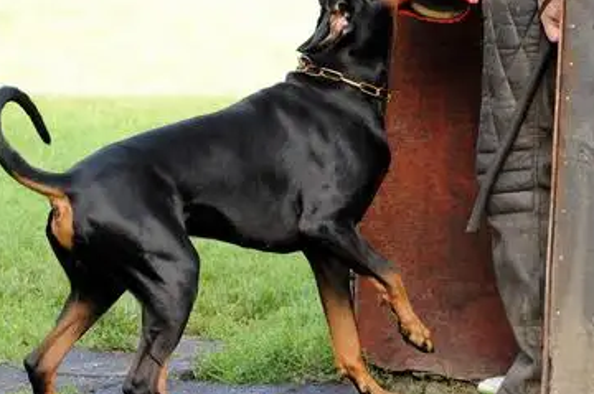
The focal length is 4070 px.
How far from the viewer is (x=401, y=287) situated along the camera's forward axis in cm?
1185

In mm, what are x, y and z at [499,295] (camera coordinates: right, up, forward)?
(643, -315, 12940)

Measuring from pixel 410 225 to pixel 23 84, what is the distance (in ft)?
51.1

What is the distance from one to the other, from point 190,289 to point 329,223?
73 cm

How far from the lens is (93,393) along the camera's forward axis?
12.9m

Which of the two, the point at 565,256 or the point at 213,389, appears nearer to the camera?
the point at 565,256

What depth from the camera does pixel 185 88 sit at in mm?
28450

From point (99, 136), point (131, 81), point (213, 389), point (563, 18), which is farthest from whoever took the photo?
point (131, 81)

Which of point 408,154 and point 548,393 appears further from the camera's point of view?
point 408,154

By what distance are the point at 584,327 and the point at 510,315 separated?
0.78 meters

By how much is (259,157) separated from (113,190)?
0.78 meters

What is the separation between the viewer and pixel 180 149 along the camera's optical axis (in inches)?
456

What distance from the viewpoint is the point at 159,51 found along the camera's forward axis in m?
32.0

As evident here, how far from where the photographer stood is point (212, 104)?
26.7 metres

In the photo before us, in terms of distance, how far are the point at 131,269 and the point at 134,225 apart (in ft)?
0.48

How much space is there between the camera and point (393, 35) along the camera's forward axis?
40.9ft

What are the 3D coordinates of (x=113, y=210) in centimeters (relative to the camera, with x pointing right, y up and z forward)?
(-50, -4, 1112)

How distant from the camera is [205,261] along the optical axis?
17.4m

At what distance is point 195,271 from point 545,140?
1056 millimetres

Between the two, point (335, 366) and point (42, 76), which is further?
point (42, 76)

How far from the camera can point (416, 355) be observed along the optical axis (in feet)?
43.1

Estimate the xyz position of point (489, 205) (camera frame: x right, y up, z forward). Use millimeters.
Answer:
(554, -24, 11709)

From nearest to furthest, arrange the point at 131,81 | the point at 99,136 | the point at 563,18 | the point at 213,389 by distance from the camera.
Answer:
1. the point at 563,18
2. the point at 213,389
3. the point at 99,136
4. the point at 131,81
